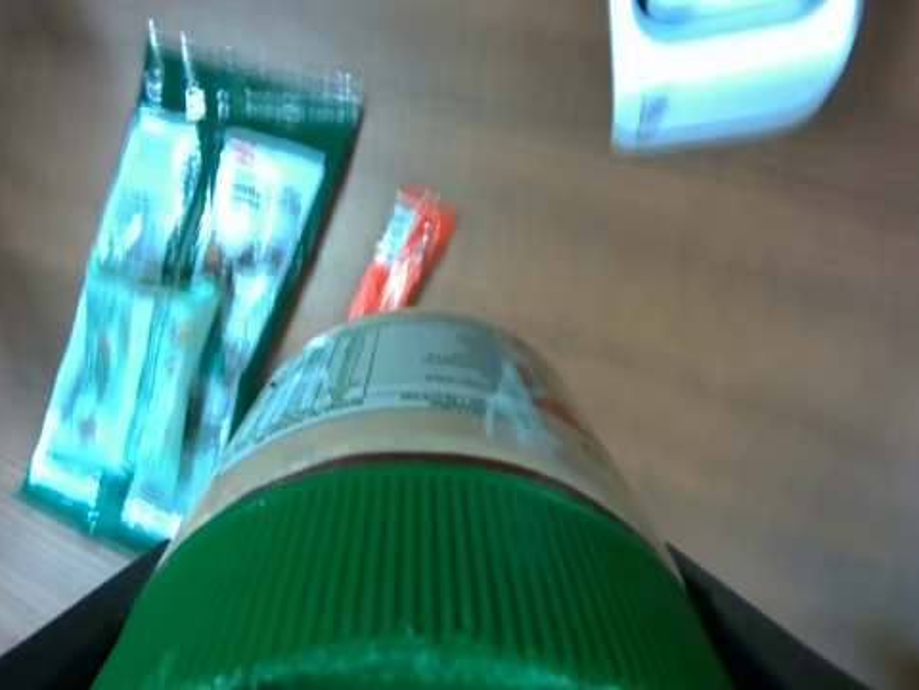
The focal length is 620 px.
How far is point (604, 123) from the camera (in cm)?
31.4
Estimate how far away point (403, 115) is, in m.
0.340
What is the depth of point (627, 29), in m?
0.249
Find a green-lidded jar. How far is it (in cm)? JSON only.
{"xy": [418, 547], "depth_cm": 6.2}
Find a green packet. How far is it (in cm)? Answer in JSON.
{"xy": [244, 127], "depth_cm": 35.3}
